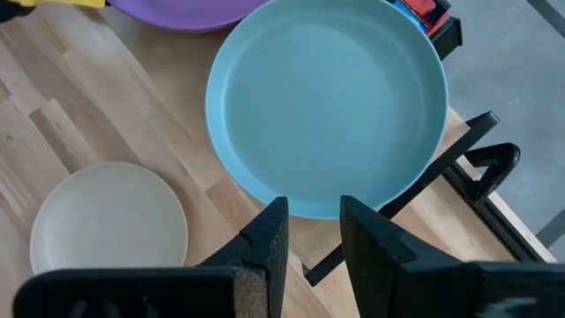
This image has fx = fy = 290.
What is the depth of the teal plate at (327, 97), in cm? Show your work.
True size ≈ 18.9 cm
Opposite edges: (206, 109), (447, 109)
Size in the image = 447 - 206 = 241 px
Distance from the camera = focal length × true size / size in the image = 290 × 18.9 / 241 = 22.7 cm
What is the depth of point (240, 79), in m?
0.247
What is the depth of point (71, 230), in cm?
38.1
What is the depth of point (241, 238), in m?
0.070
